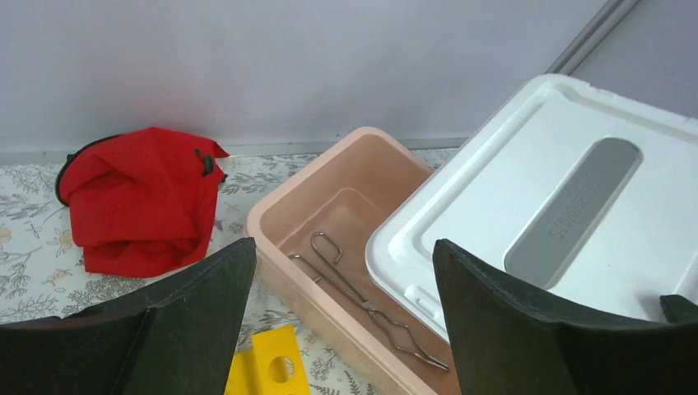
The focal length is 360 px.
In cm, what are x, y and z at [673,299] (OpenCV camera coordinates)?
(20.3, 6.2, 22.0)

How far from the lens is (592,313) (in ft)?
0.245

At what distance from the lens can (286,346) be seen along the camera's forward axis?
0.316 meters

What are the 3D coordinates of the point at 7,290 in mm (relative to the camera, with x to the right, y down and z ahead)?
(-345, 89, 352)

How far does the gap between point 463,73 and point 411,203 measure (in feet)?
1.179

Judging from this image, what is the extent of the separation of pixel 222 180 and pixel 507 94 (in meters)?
0.516

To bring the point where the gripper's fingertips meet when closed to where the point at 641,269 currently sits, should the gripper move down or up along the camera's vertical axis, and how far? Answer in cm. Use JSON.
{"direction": "down", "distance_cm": 2.8}

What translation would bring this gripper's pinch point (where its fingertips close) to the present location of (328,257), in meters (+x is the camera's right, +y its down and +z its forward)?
(-0.028, 0.057, 0.326)

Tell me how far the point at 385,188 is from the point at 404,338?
0.194m

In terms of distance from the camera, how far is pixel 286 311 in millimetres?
422

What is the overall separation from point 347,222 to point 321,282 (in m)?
0.099

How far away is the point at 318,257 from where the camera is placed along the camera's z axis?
470 millimetres

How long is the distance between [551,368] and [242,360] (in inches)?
14.44

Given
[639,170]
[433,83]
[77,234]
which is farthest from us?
[433,83]

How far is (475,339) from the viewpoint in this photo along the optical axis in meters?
0.102

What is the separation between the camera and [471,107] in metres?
0.645

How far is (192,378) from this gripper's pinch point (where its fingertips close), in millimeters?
75

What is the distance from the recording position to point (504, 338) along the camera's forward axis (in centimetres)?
8.3

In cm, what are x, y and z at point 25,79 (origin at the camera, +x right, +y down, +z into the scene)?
(-34.1, -12.7, 36.6)

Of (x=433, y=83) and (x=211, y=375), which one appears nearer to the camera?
(x=211, y=375)

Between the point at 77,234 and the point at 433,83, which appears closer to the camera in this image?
the point at 77,234

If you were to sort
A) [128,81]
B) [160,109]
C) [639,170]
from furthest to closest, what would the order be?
1. [160,109]
2. [128,81]
3. [639,170]

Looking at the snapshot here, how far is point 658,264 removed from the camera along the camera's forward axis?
241 mm

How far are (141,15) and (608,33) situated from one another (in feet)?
2.121

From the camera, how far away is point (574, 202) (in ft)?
0.910

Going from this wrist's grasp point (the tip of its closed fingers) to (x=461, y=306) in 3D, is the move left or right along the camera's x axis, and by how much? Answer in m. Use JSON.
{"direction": "right", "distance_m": 0.038}

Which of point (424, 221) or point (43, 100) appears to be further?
point (43, 100)
